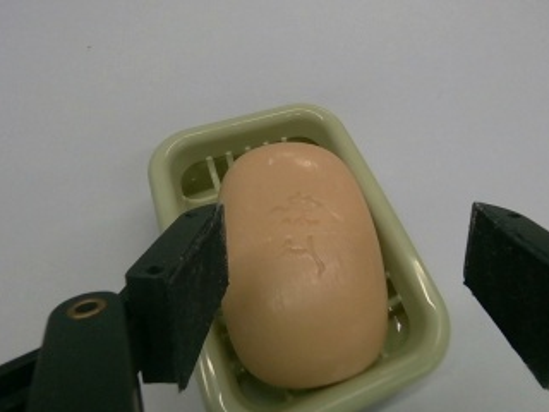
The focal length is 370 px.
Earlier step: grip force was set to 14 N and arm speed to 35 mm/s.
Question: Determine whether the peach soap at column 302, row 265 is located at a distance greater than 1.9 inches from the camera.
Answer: yes

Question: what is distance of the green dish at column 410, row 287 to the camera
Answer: Along the camera's viewing axis, the green dish at column 410, row 287 is 5.1 inches out.

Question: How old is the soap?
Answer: I can't tell the soap's age from a photo.

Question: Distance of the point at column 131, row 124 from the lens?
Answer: In camera coordinates, the point at column 131, row 124 has a depth of 7.9 inches.

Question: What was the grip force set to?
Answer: 14 N

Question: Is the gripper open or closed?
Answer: The gripper is open.

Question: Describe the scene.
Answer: A peach-coloured bar of soap rests in a pale green slatted dish on a plain, light surface. Dark gripper fingers reach in from the left and right edges of the view.

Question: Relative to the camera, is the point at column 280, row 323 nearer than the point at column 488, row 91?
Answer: yes

